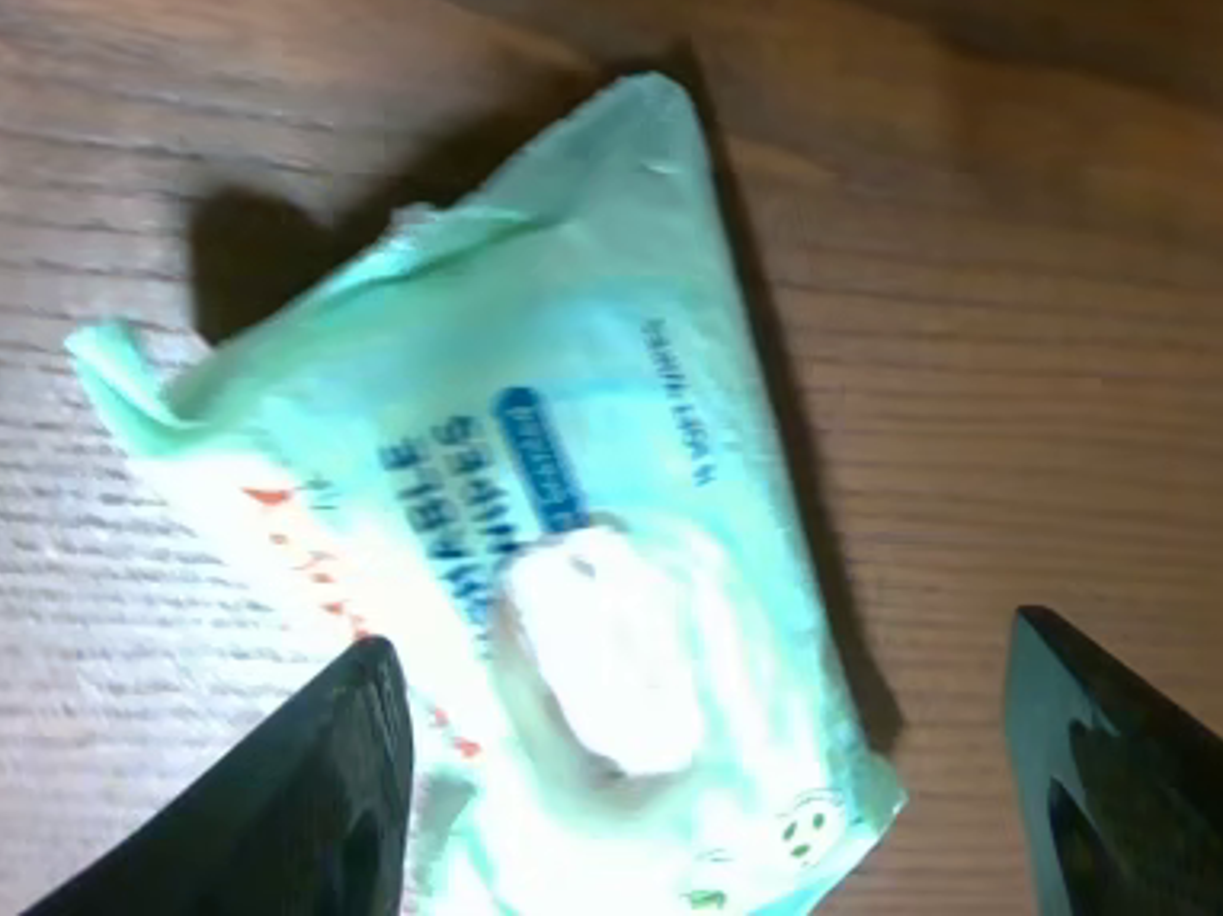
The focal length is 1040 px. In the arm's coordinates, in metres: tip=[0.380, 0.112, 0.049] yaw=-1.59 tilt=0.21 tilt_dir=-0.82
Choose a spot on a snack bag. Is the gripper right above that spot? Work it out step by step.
Snack bag: at (469, 449)
Going straight down, the gripper lands at: (651, 589)
Offset right in the image ≈ -0.019 m
Offset up in the image ≈ 0.019 m
Image right, in the arm's axes = (cos(yaw), sin(yaw)) = (cos(-1.59), sin(-1.59)) = (-0.019, -1.000)
Image up, in the arm's axes = (-sin(yaw), cos(yaw)) = (1.000, -0.019)
Move = offset right × image right + offset up × image up = -0.019 × (-0.019, -1.000) + 0.019 × (1.000, -0.019) = (0.019, 0.019) m
Goal = tip + move = (0.380, 0.112) + (0.019, 0.019) = (0.399, 0.131) m
Distance to move = √(0.019² + 0.019²) = 0.027 m
Lined up (within 0.02 m)? 0.027 ≥ 0.02, so no
